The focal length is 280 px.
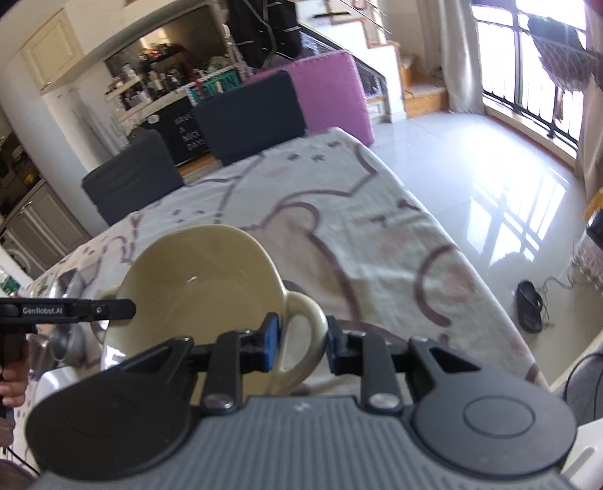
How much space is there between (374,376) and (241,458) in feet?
0.132

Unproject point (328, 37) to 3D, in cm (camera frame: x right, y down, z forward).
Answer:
(19.1, -154.3, 153.0)

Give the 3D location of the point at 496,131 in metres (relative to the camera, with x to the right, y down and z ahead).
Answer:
(1.602, -1.027, 1.725)

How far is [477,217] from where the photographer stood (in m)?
1.265

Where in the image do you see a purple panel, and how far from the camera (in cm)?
(332,87), 159.7 cm

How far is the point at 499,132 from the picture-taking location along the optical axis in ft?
5.594

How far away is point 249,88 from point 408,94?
5.941 ft

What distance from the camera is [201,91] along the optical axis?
162.1cm

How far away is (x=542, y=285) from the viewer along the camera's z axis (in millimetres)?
918

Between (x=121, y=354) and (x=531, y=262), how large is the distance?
1.492 meters

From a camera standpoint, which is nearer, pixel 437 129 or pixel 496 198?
pixel 496 198

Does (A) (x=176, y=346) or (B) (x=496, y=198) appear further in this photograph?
(B) (x=496, y=198)

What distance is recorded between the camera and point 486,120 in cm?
186.2

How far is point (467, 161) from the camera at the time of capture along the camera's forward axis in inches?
62.03

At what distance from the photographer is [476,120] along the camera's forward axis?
1895 mm

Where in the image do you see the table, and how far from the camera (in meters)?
(377, 234), 0.341 meters

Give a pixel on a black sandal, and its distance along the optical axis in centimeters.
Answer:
[530,305], 83.8 centimeters

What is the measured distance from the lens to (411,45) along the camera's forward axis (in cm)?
201.6

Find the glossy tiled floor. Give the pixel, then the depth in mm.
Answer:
(471, 170), 1510 mm

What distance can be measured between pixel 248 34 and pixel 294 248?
1759 mm

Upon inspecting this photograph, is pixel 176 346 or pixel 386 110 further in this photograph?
pixel 386 110
